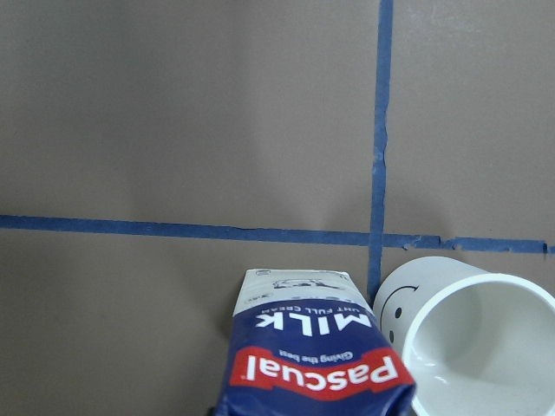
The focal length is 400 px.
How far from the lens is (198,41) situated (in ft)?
0.944

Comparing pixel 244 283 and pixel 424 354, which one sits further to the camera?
pixel 424 354

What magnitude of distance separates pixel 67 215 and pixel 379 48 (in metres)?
0.255

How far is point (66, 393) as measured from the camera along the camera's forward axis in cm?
29.8

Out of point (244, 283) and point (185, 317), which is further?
point (185, 317)

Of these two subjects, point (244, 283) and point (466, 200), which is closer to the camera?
point (244, 283)

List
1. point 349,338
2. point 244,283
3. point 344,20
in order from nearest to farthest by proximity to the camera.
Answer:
point 349,338 < point 244,283 < point 344,20

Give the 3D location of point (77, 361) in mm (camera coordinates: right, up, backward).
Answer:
(-148, -112, -297)

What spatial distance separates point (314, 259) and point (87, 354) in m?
0.182

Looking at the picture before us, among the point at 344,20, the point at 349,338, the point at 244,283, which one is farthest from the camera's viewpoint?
the point at 344,20

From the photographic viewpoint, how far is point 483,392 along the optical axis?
0.827 ft

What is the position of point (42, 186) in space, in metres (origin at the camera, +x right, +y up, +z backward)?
(-0.170, 0.017, -0.292)

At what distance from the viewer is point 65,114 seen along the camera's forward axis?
28.9cm

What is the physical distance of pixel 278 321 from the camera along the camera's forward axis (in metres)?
0.182

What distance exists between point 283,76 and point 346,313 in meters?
0.178

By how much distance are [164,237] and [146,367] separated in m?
0.098

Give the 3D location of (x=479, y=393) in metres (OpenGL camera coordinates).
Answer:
(0.127, -0.115, -0.253)

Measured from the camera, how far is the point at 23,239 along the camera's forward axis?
0.961 feet

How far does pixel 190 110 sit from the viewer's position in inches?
11.42

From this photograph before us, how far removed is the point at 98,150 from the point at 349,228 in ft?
0.623

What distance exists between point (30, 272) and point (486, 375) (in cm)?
32.4

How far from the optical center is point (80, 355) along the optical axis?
0.974ft

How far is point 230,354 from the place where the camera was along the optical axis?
0.536 feet
